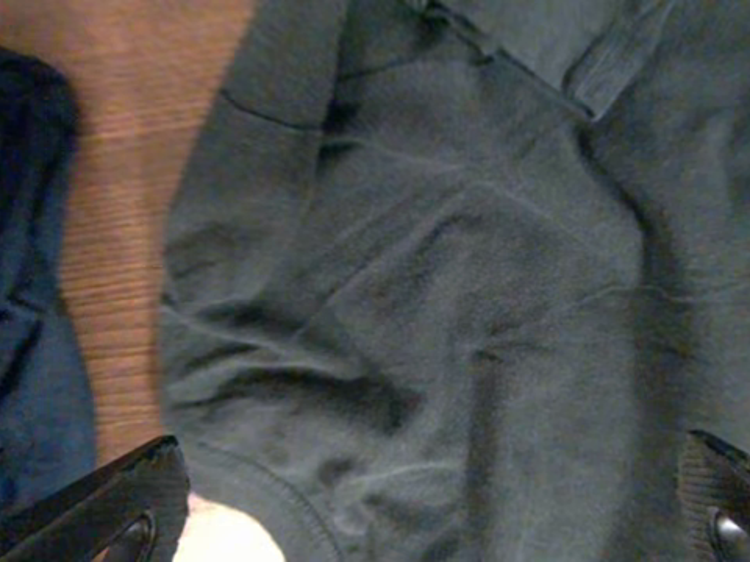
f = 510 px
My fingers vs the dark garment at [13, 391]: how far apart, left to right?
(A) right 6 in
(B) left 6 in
B
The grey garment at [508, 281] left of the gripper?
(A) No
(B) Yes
A
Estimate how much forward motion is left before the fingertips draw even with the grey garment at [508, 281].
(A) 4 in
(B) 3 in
A
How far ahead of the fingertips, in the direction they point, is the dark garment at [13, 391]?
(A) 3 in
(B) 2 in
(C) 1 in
A
